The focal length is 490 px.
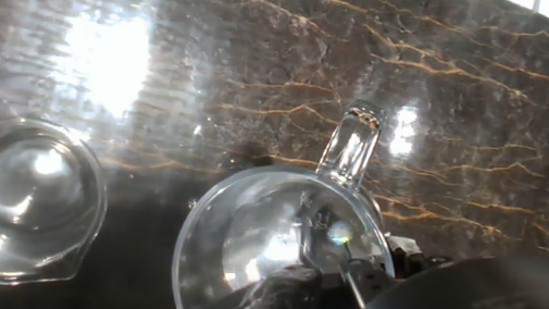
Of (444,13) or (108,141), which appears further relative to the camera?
(444,13)

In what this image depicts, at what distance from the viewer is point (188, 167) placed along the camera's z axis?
399mm

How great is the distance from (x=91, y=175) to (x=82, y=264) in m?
0.07

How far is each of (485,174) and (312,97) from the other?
0.704ft

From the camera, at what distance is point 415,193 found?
480mm

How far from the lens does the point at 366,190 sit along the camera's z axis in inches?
18.10

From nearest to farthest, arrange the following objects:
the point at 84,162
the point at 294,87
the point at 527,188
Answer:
the point at 84,162, the point at 294,87, the point at 527,188

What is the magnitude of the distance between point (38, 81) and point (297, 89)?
0.20m

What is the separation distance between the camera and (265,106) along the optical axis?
0.42 m

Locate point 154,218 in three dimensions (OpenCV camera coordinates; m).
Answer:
(-0.093, 0.050, 0.392)

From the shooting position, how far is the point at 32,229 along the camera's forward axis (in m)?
0.36

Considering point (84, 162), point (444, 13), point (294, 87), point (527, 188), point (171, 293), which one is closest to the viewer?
point (84, 162)

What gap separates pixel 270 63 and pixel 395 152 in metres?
0.15

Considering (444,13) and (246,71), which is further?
(444,13)

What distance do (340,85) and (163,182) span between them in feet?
0.58

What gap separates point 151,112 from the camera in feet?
1.27

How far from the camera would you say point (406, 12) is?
1.521 ft

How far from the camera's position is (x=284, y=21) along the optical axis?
1.380 ft

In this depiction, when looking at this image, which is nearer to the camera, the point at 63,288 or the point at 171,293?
the point at 63,288

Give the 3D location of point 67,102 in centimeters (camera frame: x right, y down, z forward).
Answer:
(-15.0, -3.8, 36.5)

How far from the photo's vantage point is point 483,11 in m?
0.49

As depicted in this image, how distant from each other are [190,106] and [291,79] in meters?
0.09

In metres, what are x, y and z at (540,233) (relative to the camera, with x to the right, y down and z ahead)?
(0.297, 0.088, 0.542)
